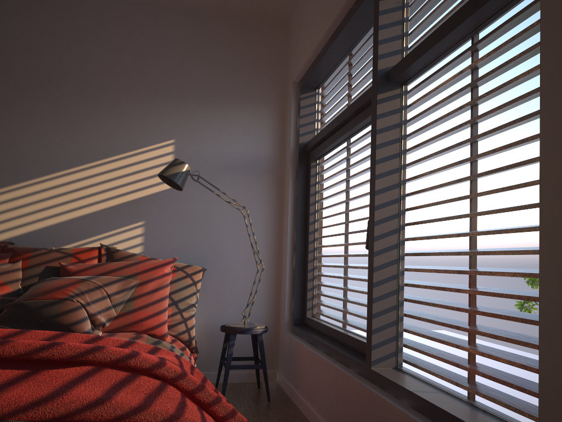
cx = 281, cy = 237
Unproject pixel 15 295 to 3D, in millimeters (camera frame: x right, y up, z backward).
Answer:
(-1581, -345, -2890)

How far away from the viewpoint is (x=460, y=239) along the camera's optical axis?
1.77m

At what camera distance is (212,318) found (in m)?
3.77

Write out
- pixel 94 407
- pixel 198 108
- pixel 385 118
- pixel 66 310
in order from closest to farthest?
pixel 94 407, pixel 385 118, pixel 66 310, pixel 198 108

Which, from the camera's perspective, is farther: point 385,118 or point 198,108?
point 198,108

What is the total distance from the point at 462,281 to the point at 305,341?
1.71 metres

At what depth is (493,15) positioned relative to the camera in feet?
5.37

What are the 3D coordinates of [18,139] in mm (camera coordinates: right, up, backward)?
(-1905, 710, -3526)

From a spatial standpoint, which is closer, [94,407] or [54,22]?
[94,407]

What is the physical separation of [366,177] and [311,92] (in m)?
1.35

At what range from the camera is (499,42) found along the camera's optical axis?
5.26 feet

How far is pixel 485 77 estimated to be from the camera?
1.67 meters

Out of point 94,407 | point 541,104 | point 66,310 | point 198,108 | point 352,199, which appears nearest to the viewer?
point 541,104

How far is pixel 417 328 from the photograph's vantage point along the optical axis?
205cm

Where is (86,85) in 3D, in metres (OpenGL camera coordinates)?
(-1.45, 1.14, -3.64)

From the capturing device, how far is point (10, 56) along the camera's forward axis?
3.54 meters

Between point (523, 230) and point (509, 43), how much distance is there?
1.99 feet

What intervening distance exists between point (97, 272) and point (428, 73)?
2235mm

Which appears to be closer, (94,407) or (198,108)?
(94,407)

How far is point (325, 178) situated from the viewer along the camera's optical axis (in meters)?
3.44

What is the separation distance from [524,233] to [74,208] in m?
3.11

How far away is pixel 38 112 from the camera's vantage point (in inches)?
140

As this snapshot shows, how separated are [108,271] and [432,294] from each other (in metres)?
2.03
